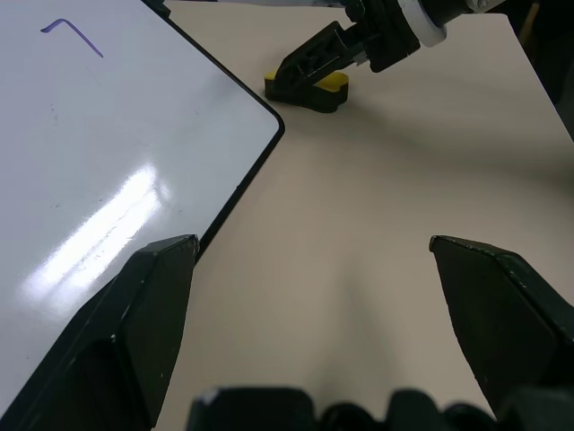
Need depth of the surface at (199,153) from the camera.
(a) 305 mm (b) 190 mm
b
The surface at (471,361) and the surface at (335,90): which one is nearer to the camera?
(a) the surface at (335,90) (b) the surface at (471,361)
b
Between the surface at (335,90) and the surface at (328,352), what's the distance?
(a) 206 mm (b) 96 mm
a
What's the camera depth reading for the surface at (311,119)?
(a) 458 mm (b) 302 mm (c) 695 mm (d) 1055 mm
b
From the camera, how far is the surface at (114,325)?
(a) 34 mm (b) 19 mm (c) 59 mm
c
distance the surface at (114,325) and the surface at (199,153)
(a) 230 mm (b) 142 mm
b
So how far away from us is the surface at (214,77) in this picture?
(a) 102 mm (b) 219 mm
b
